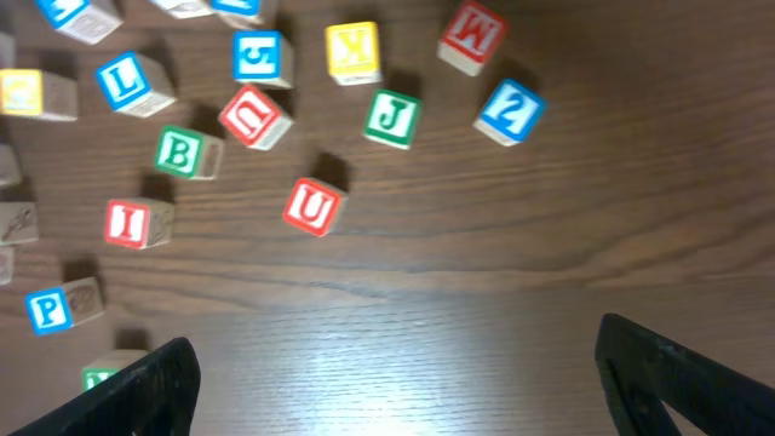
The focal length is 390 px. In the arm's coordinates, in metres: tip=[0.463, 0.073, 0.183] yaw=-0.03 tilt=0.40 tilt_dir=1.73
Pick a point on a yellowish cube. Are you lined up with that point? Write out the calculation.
Yellowish cube: pixel (351, 38)
Spot straight below the gripper: (405, 255)
Gap right in the image ~ -0.033 m
Gap up in the image ~ 0.141 m
Image right, in the arm's axes = (cos(yaw), sin(yaw)) = (cos(-0.03), sin(-0.03)) = (1.000, -0.030)
Image up, in the arm's axes = (-sin(yaw), cos(yaw)) = (0.030, 1.000)
Move = gap right * image right + gap up * image up = -0.033 * (1.000, -0.030) + 0.141 * (0.030, 1.000) = (-0.029, 0.142) m
Goal = tip + move = (0.463, 0.073) + (-0.029, 0.142) = (0.434, 0.215) m
Distance to move = sqrt((-0.029)**2 + 0.142**2) = 0.145 m
Lined up (within 0.02 m)? 0.145 >= 0.02, so no
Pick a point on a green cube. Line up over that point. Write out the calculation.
Green cube: pixel (394, 113)
Spot straight below the gripper: (405, 255)
Gap right in the image ~ -0.007 m
Gap up in the image ~ 0.094 m
Image right, in the arm's axes = (cos(yaw), sin(yaw)) = (cos(-0.03), sin(-0.03)) = (1.000, -0.030)
Image up, in the arm's axes = (-sin(yaw), cos(yaw)) = (0.030, 1.000)
Move = gap right * image right + gap up * image up = -0.007 * (1.000, -0.030) + 0.094 * (0.030, 1.000) = (-0.004, 0.094) m
Goal = tip + move = (0.463, 0.073) + (-0.004, 0.094) = (0.459, 0.167) m
Distance to move = sqrt((-0.004)**2 + 0.094**2) = 0.094 m
Lined up already (within 0.02 m)? 0.094 >= 0.02, so no
